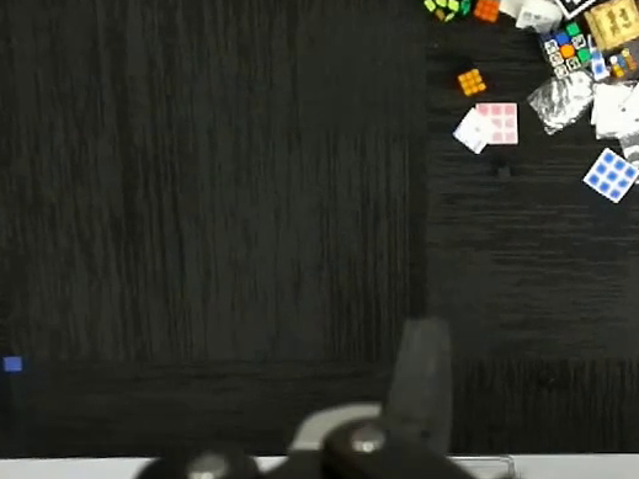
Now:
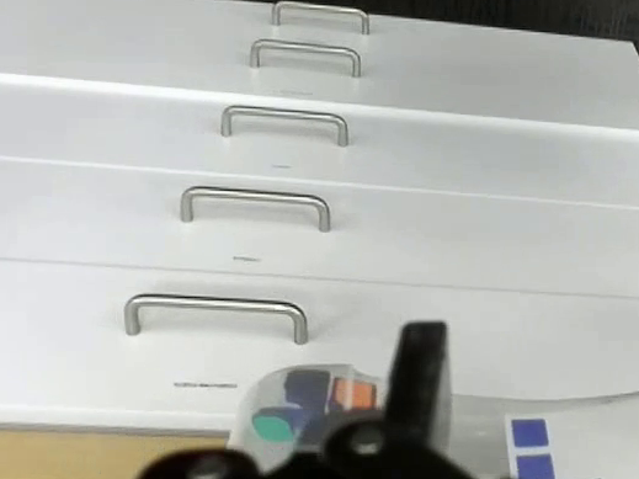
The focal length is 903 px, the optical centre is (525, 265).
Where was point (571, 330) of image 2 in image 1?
out of view
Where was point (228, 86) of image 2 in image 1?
out of view
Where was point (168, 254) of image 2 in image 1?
out of view
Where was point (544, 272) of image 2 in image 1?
out of view
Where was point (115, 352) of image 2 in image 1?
out of view
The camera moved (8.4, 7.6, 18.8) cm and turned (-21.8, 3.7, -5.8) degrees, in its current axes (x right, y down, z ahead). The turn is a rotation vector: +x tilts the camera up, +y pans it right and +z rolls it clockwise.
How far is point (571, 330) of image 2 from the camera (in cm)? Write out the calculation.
Match in image 1: out of view, so can't triangulate
Depth by eye ≈ 63.3 cm
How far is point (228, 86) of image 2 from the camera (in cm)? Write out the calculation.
Match in image 1: out of view, so can't triangulate
Depth by eye ≈ 89.4 cm
